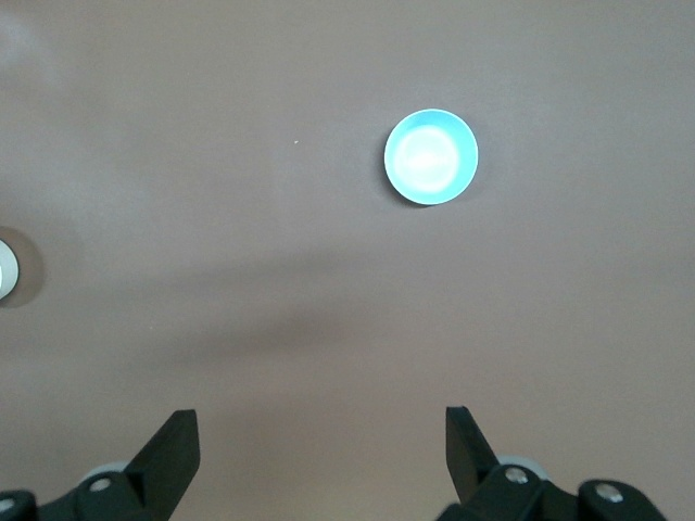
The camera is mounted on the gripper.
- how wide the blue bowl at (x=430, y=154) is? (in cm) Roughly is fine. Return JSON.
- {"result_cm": 12}
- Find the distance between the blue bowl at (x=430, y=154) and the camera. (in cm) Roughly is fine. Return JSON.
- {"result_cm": 57}
